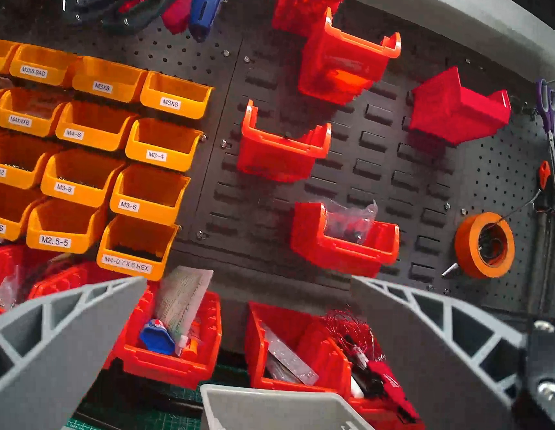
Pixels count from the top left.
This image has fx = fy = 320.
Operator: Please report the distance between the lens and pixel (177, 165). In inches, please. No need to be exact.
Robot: 16 inches
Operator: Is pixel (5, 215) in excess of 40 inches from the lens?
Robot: no
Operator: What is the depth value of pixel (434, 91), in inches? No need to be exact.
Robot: 19 inches
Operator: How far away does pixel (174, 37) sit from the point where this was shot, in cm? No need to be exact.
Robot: 48 centimeters
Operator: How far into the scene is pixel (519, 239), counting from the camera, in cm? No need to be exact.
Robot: 62 centimeters
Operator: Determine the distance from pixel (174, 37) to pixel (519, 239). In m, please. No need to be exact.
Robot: 0.77 meters
